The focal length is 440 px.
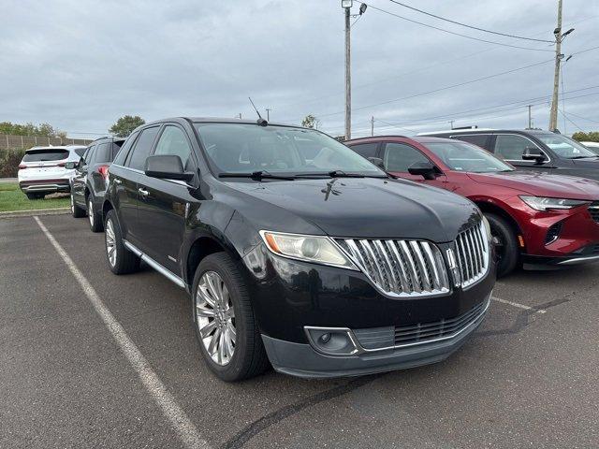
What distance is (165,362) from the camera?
3061mm

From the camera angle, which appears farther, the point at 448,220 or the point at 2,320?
the point at 2,320

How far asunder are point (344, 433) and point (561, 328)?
2.25 meters

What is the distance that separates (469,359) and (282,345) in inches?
57.5

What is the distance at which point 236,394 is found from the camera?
2.65 metres

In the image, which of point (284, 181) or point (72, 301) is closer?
point (284, 181)

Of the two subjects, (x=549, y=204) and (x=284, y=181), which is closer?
(x=284, y=181)

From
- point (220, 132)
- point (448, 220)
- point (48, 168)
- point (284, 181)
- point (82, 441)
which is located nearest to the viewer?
point (82, 441)

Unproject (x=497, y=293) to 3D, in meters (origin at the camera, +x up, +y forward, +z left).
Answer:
(-0.68, 4.42, -1.97)

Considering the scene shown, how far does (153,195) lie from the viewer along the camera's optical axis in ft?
12.8

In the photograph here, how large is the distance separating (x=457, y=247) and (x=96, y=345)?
2.65m

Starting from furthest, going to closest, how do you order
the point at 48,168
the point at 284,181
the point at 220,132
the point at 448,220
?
the point at 48,168
the point at 220,132
the point at 284,181
the point at 448,220

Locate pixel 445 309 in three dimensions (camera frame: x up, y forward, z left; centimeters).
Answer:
(-46, 242, -80)

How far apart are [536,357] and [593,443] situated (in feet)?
3.02

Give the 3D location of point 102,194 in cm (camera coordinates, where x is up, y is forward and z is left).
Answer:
(47, 681, 302)

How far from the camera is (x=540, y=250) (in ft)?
14.8

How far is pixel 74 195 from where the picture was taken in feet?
32.6

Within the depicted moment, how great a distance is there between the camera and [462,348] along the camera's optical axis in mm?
3201

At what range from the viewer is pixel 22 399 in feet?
8.55

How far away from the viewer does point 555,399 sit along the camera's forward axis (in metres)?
2.57

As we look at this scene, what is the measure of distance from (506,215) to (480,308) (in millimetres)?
2327

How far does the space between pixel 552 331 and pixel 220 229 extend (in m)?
2.72

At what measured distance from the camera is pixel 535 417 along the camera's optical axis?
240cm
